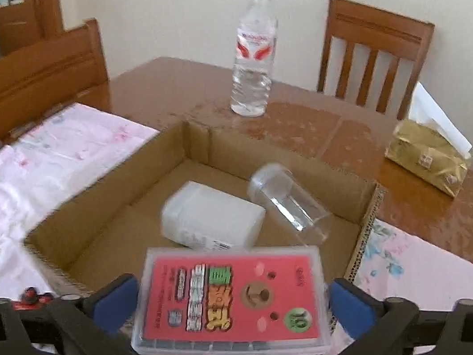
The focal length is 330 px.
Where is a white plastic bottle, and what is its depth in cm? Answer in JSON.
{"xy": [213, 221], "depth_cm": 30.1}
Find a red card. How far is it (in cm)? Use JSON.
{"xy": [231, 299], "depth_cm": 12.7}
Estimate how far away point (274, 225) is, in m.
0.362
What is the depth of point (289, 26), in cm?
116.8
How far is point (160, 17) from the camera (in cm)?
141.0
